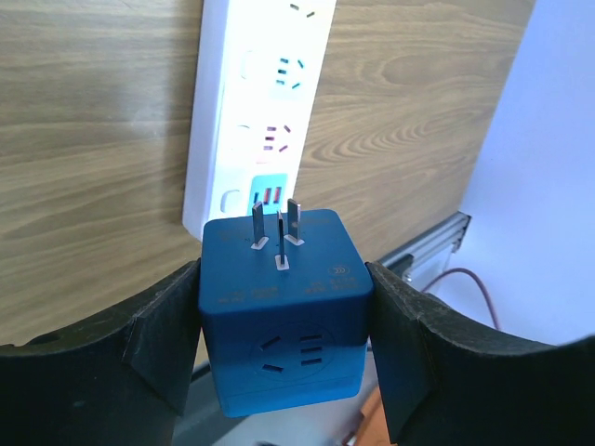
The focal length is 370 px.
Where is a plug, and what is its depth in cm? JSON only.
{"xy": [285, 293], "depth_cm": 11.9}
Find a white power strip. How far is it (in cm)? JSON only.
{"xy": [263, 46], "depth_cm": 20.4}
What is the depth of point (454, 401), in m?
0.064
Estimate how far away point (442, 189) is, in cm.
59.3
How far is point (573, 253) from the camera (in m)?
0.629
